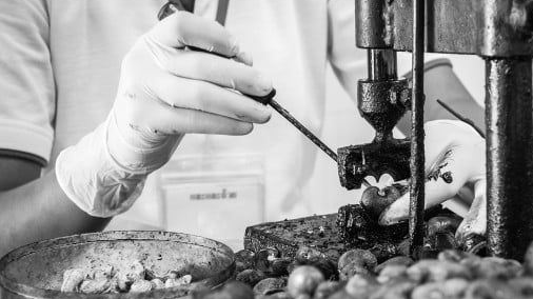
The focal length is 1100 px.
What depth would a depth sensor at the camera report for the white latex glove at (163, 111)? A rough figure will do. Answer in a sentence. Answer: The white latex glove at (163, 111) appears at a camera distance of 97 centimetres.
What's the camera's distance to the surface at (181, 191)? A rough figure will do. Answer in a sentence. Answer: The surface at (181, 191) has a depth from the camera of 125 centimetres.
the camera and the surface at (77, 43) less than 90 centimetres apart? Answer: no
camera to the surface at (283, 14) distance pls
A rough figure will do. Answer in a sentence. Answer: The distance from the camera to the surface at (283, 14) is 130 centimetres.
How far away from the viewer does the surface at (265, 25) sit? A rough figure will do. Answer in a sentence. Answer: Looking through the camera, the surface at (265, 25) is about 128 centimetres away.
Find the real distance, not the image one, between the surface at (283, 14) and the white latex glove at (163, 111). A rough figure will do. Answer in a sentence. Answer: As the crow flies, the surface at (283, 14) to the white latex glove at (163, 111) is 37 centimetres.
